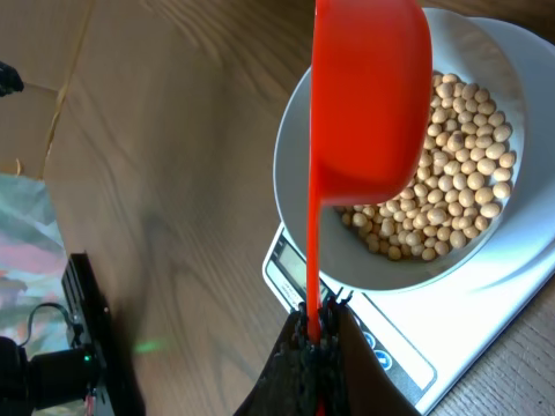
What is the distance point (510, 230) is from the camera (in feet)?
0.511

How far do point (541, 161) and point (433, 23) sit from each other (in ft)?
0.244

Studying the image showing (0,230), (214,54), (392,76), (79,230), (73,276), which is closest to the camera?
(392,76)

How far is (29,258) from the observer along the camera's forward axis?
1027 mm

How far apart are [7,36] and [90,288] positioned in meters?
0.513

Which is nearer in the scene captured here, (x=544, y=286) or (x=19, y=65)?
(x=544, y=286)

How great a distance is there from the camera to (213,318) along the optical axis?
371mm

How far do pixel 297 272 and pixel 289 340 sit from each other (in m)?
0.192

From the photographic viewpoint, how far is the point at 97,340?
20.16 inches

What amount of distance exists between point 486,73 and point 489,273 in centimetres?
8.9

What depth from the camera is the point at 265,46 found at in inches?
14.04

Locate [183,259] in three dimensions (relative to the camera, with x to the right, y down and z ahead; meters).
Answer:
(-0.102, 0.056, 0.423)

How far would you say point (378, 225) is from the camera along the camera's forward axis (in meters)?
0.196

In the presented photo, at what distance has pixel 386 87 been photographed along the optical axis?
0.284 feet

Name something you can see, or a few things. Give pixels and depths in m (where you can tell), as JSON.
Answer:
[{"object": "bowl", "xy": [407, 272]}, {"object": "scoop", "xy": [371, 94], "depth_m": 0.087}]

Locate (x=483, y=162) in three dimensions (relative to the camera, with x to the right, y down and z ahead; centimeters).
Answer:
(9.3, -2.1, 16.0)

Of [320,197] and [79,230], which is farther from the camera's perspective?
[79,230]

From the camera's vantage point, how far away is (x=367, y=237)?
0.197 meters
